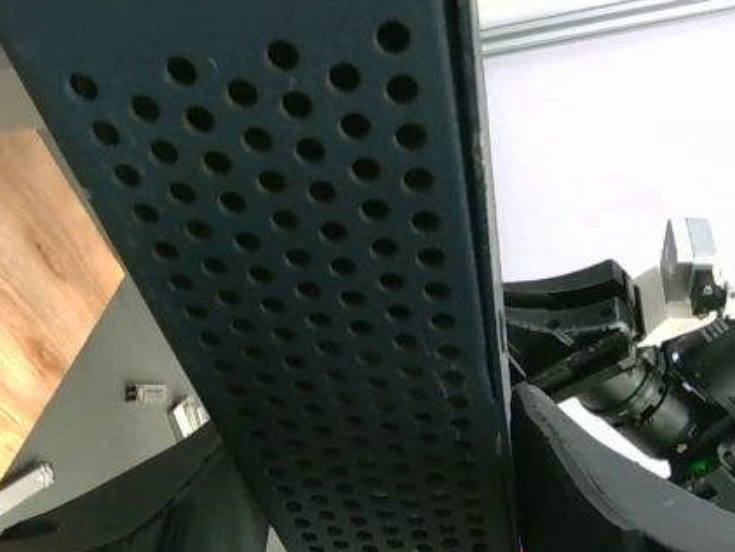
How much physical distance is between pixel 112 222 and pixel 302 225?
22mm

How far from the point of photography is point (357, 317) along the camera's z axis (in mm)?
84

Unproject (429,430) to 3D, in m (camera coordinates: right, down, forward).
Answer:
(0.009, 0.022, 0.097)

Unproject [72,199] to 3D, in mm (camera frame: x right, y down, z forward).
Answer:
(-207, -53, 484)

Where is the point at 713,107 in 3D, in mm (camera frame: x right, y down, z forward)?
(454, -221, 887)

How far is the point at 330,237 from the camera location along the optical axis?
7.6cm

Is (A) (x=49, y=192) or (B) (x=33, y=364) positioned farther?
(A) (x=49, y=192)

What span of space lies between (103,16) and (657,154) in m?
0.94

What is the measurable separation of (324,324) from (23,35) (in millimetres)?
44

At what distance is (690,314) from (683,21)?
64.9cm

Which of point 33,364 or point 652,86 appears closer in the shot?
point 33,364

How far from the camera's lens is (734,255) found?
2.914ft

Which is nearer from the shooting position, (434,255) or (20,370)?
(434,255)

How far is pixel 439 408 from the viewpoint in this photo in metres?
0.09

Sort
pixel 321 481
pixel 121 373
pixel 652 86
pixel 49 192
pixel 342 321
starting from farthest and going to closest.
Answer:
pixel 652 86 → pixel 121 373 → pixel 49 192 → pixel 321 481 → pixel 342 321

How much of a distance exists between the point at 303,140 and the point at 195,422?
578mm

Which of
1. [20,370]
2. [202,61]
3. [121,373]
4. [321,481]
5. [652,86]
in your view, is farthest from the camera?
[652,86]

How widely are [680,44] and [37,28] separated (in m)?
0.98

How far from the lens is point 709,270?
38.4cm

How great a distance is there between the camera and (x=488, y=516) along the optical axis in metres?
0.11

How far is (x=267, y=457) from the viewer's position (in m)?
0.11

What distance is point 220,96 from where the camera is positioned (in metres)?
0.07

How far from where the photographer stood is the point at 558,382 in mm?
439
